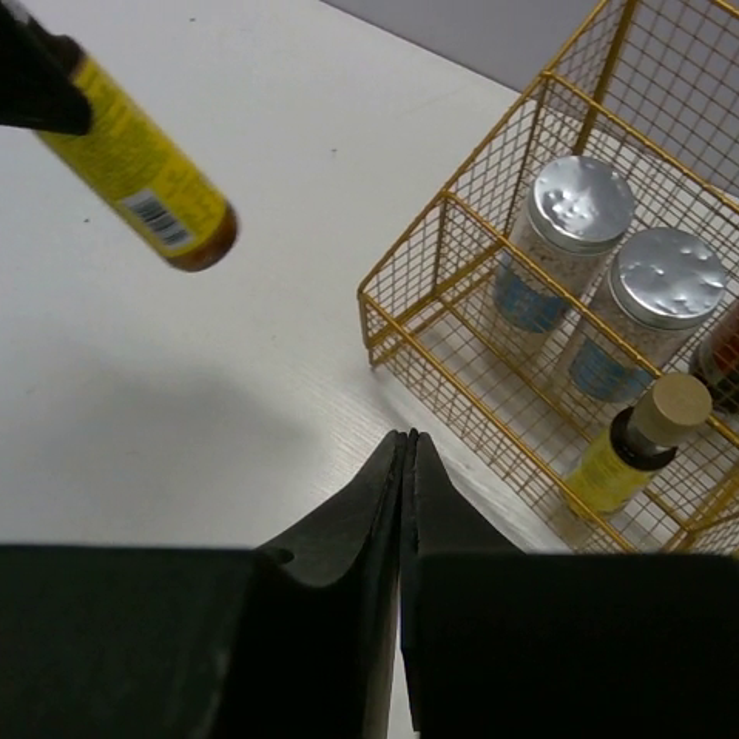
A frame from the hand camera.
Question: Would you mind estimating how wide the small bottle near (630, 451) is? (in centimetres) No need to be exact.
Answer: 3

